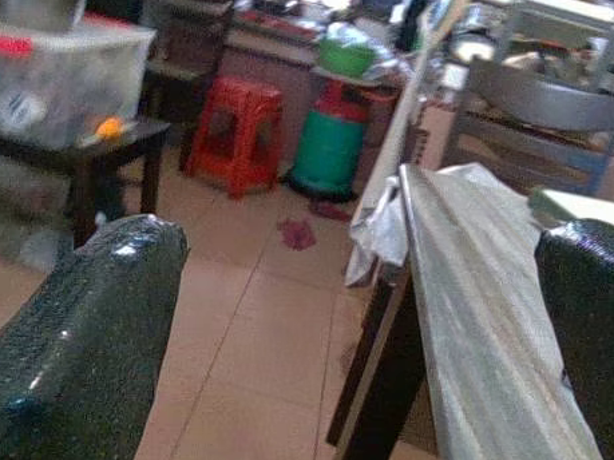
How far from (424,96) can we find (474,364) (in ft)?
3.721

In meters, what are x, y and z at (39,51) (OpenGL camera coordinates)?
(-0.545, 0.365, -1.113)

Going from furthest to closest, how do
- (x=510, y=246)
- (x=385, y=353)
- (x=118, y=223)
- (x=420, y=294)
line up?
(x=385, y=353)
(x=510, y=246)
(x=420, y=294)
(x=118, y=223)

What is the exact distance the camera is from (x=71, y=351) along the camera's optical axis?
0.061 metres

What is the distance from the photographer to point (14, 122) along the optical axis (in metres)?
1.200

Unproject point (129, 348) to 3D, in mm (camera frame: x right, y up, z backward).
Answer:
(-24, -16, -75)

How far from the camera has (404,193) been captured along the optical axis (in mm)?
554

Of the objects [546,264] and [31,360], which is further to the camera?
[546,264]

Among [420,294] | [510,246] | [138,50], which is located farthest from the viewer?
[138,50]

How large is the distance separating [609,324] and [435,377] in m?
0.211

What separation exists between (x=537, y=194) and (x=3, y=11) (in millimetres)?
1096

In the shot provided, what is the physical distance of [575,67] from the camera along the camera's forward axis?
1.192 metres

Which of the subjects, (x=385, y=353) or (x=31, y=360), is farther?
(x=385, y=353)

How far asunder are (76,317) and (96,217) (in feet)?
4.382

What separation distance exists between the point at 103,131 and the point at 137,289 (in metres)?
1.364

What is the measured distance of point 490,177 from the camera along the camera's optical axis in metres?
1.182

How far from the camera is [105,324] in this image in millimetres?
67

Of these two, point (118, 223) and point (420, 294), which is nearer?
point (118, 223)

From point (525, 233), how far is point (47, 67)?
1.032 m

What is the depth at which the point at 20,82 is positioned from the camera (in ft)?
3.802

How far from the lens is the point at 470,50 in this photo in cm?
124.0

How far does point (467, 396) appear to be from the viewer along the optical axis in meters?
0.265

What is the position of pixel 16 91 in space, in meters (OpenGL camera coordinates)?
(-0.621, 0.297, -1.170)
